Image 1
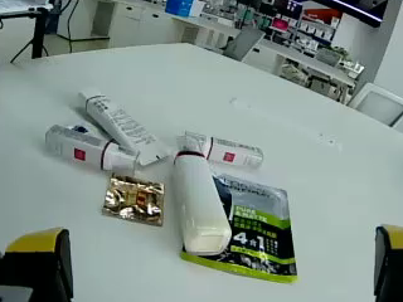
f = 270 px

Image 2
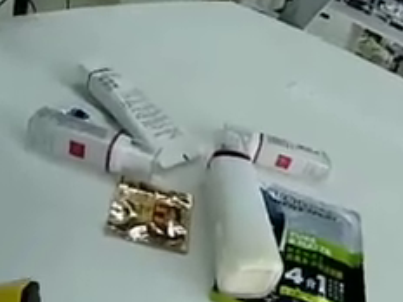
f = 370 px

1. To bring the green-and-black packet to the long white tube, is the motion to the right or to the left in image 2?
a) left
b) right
a)
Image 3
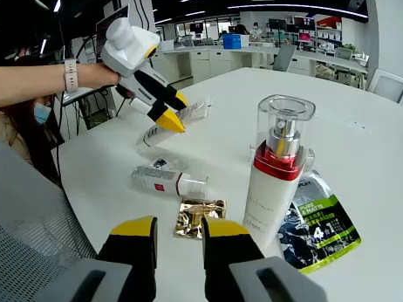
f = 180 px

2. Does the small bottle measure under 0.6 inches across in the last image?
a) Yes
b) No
b)
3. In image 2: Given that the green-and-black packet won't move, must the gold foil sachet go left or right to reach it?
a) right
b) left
a)
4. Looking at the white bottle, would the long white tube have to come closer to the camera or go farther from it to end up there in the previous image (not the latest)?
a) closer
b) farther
a)
